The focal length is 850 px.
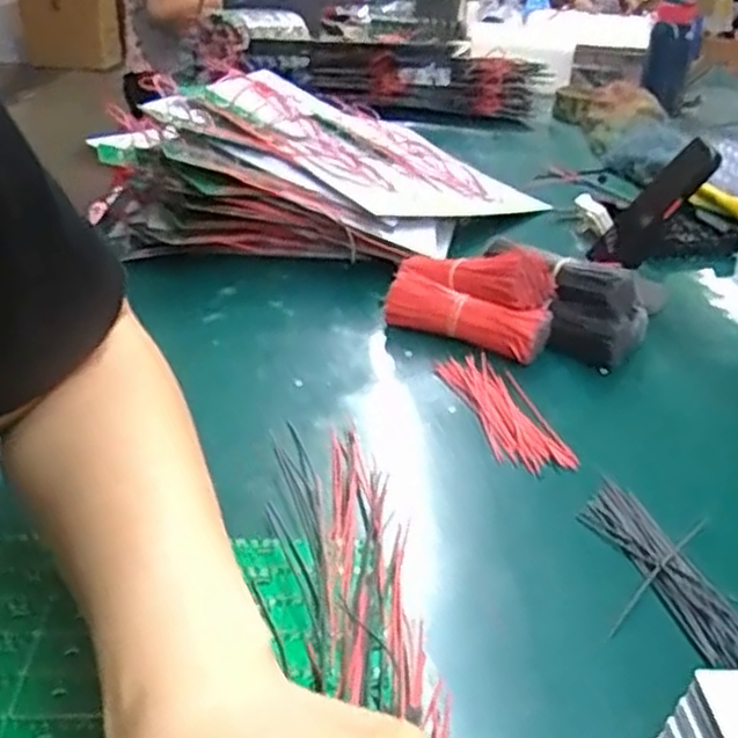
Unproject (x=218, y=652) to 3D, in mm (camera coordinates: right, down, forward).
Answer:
(-43, 81, 248)

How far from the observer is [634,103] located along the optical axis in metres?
1.244

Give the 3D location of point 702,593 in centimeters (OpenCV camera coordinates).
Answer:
(16.0, 10.8, 39.8)

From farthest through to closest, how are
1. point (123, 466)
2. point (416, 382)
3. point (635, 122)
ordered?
1. point (635, 122)
2. point (416, 382)
3. point (123, 466)

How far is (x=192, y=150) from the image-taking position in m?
0.689

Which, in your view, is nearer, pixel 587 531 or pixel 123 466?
pixel 123 466

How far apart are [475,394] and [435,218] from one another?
290 mm

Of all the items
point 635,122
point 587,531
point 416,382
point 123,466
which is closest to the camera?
point 123,466

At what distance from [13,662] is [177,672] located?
133 millimetres

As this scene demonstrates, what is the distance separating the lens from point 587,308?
1.998 ft

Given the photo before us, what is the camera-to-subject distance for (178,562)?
0.286 metres

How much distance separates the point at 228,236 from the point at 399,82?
0.664 metres

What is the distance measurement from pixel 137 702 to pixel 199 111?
0.594 meters

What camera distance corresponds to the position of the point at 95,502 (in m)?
0.320

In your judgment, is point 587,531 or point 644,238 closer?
point 587,531

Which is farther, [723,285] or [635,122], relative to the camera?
[635,122]

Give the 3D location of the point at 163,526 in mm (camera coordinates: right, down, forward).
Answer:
(-71, 54, 300)

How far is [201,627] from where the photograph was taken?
258 mm

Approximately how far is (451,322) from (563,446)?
5.86 inches

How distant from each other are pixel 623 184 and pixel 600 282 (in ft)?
1.616

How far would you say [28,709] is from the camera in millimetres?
321

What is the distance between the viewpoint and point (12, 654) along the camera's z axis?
0.342 meters

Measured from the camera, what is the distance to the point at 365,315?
26.67 inches
